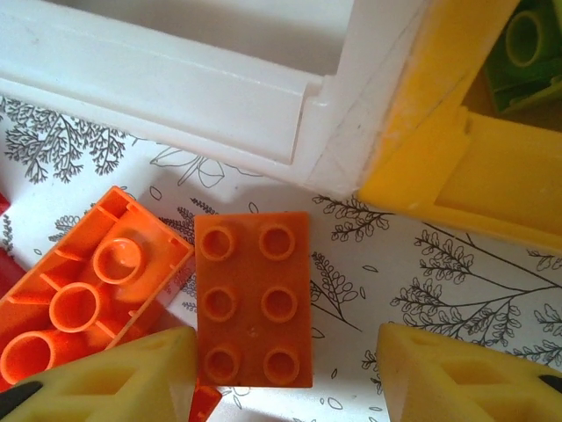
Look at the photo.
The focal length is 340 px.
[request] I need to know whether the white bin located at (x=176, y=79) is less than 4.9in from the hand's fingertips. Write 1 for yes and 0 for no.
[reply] 1
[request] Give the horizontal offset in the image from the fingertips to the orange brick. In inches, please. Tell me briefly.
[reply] Estimate: 0.4in left.
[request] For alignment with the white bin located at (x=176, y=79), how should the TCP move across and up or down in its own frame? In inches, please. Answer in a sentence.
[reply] Shift 1.0in left and 2.6in up.
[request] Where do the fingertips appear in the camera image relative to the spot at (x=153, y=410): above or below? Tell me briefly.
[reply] The fingertips appear above the spot at (x=153, y=410) in the camera image.
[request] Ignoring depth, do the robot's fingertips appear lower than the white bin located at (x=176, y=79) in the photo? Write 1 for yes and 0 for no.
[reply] 1.
